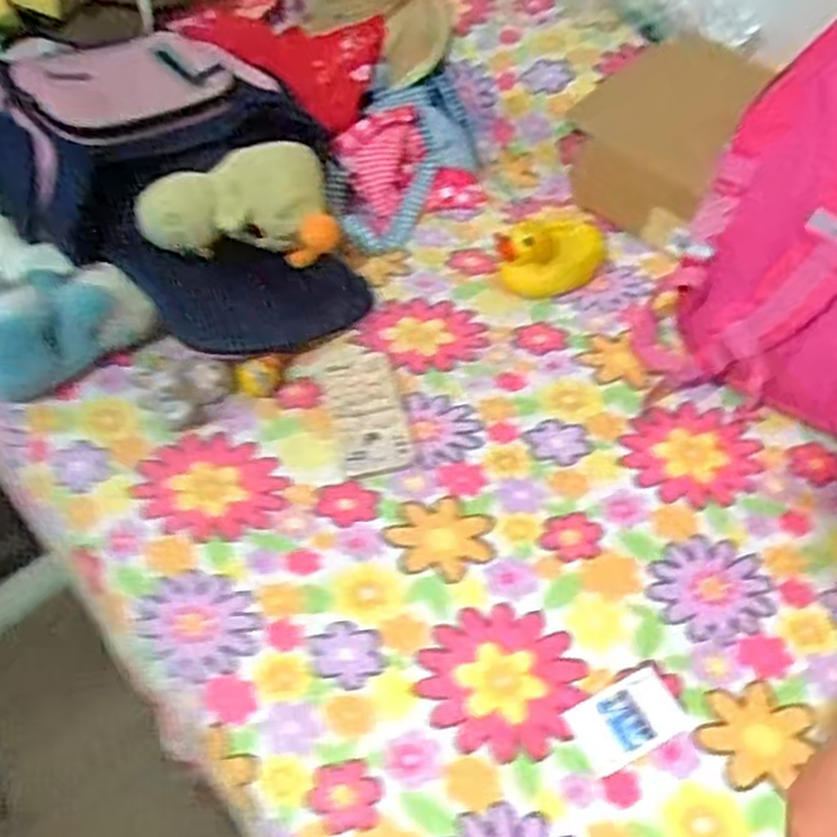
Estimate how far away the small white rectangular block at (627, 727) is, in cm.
68.1
